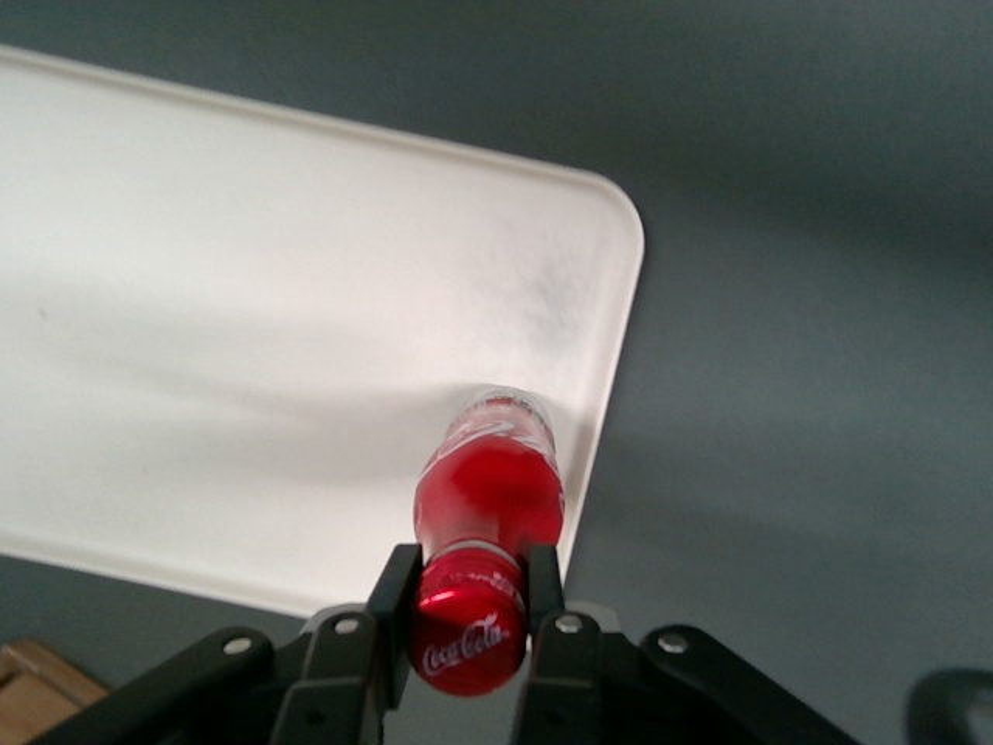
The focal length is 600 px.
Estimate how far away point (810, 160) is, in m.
0.306
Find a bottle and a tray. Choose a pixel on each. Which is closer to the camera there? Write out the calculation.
Bottle: pixel (487, 500), depth: about 16.9 cm
Tray: pixel (259, 298), depth: about 31.6 cm
Depths: 16.9 < 31.6
Answer: bottle
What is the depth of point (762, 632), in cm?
35.2
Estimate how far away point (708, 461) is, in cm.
33.4
